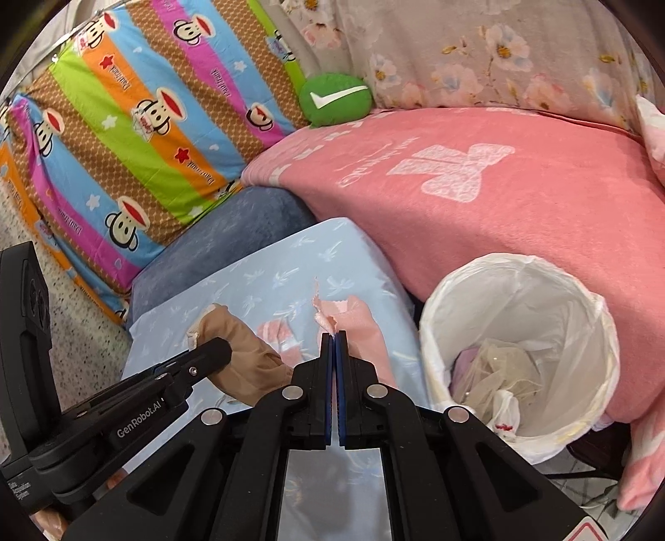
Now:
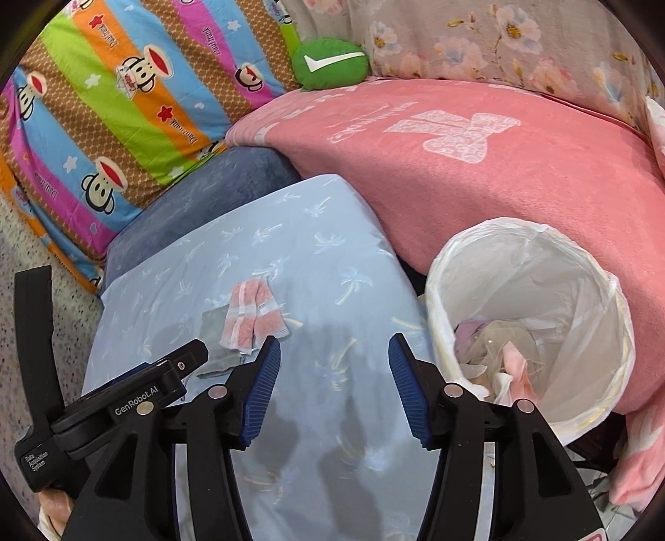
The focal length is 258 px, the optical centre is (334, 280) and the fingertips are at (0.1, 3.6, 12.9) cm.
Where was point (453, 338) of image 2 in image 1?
[442, 366]
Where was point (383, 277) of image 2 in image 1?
[386, 316]
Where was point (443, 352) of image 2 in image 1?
[432, 379]
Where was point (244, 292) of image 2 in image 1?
[267, 331]
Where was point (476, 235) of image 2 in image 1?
[467, 273]
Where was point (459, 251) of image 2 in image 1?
[451, 289]
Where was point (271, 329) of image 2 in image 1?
[292, 362]
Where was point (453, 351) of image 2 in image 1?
[443, 377]
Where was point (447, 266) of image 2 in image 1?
[440, 303]
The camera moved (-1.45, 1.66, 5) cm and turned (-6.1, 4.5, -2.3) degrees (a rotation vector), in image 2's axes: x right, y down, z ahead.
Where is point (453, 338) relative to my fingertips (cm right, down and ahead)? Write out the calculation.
Same point in image 1: (442, 366)
Lens distortion: significant, but it mostly cancels in the depth
With the camera's turn undone = (442, 366) rotated by (6.1, -4.5, 2.3) degrees = (413, 338)
Parallax in x = 413 − 453 = -40 px
Pixels from centre = 413 − 334 = 79 px
Depth = (focal length × move right − pixels from centre × move ahead) / parallax = (258 × (-1.45) − 79 × 5) / (-40) = (-374.1 − 395) / (-40) = -769.1 / (-40) = 19.2 cm
Right of the camera ≈ 9.8 cm
Down from the camera ≈ 4.8 cm
From the fingertips = (right, down, depth) − fingertips = (9.8, 4.8, 19.2) − (0.1, 3.6, 12.9) = (9.7, 1.2, 6.3) cm
Would closing now pinch that exact spot? no
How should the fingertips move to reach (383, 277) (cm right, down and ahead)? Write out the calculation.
Same point in image 1: (386, 316)
Lens distortion: small
With the camera's turn undone = (386, 316) rotated by (6.1, -4.5, 2.3) degrees = (364, 290)
Parallax in x = 364 − 383 = -19 px
Pixels from centre = 364 − 334 = 30 px
Depth = (focal length × move right − pixels from centre × move ahead) / parallax = (258 × (-1.45) − 30 × 5) / (-19) = (-374.1 − 150) / (-19) = -524.1 / (-19) = 27.6 cm
Right of the camera = (x − centre x) × depth / focal length = (383 − 334) × 27.6 / 258 = 5.2 cm
Down from the camera = (y − centre y) × depth / focal length = (277 − 280) × 27.6 / 258 = -0.3 cm
From the fingertips = (right, down, depth) − fingertips = (5.2, -0.3, 27.6) − (0.1, 3.6, 12.9) = (5.1, -3.9, 14.7) cm
Would closing now pinch that exact spot? no
